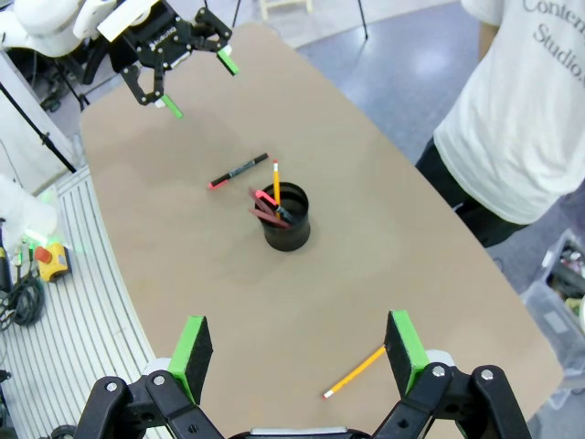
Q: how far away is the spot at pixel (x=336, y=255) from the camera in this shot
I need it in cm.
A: I'd estimate 57cm.
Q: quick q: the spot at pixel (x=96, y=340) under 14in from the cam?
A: no
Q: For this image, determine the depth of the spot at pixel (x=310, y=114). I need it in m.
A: The depth is 0.70m.
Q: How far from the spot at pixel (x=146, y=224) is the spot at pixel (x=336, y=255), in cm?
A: About 37cm apart.
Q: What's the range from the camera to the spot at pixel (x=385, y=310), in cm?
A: It's roughly 53cm from the lens.
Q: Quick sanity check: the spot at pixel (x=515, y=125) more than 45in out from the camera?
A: no
